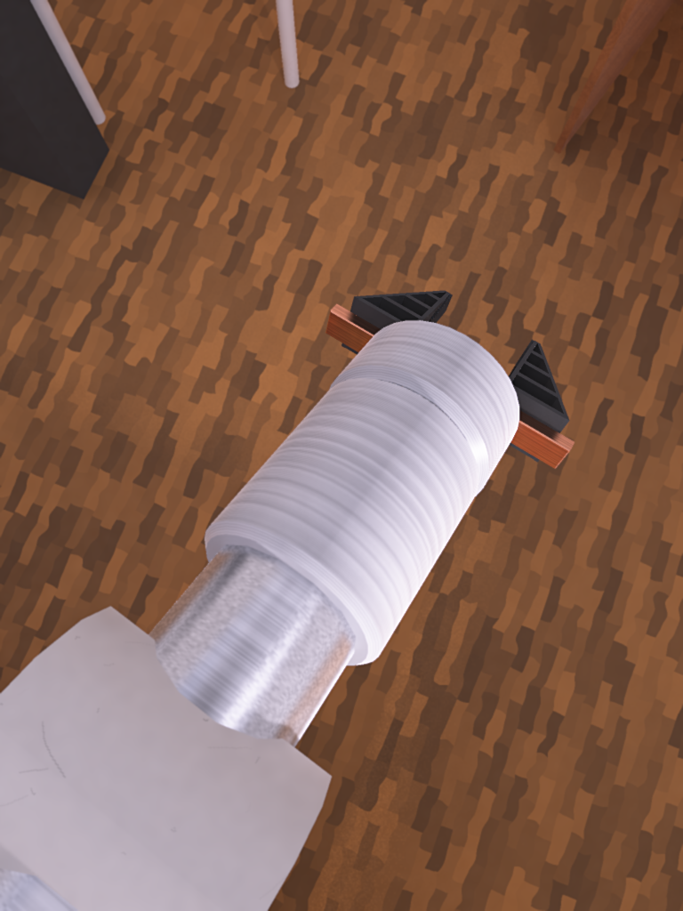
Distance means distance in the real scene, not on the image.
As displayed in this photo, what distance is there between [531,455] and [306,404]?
0.919 m

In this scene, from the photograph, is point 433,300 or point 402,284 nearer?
point 433,300

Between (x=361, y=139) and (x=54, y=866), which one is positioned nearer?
(x=54, y=866)

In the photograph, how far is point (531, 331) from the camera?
48.11 inches

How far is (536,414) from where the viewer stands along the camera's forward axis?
0.275m

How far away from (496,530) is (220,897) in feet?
3.438

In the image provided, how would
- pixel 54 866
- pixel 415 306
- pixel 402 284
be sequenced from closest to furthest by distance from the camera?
pixel 54 866, pixel 415 306, pixel 402 284

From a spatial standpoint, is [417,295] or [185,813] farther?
[417,295]

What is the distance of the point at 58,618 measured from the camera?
1.127 meters

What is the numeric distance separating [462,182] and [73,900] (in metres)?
1.315

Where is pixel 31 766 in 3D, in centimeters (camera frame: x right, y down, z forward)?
(-7.0, 7.0, 15.3)

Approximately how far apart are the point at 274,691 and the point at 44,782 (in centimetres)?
5.9

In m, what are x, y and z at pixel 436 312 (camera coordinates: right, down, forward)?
(0.042, -0.064, 0.303)

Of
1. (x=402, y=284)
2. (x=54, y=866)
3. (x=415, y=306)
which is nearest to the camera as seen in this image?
(x=54, y=866)

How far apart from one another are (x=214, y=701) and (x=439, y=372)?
13.3 centimetres

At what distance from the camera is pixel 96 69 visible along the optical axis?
4.338 ft

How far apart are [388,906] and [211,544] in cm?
106.6

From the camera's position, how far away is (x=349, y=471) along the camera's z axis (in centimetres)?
21.3

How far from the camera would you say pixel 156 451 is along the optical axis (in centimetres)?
118.0

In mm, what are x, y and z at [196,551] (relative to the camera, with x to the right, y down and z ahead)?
(-246, 162, 1148)

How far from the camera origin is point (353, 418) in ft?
0.750

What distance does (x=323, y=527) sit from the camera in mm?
201

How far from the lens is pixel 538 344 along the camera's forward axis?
0.303 metres
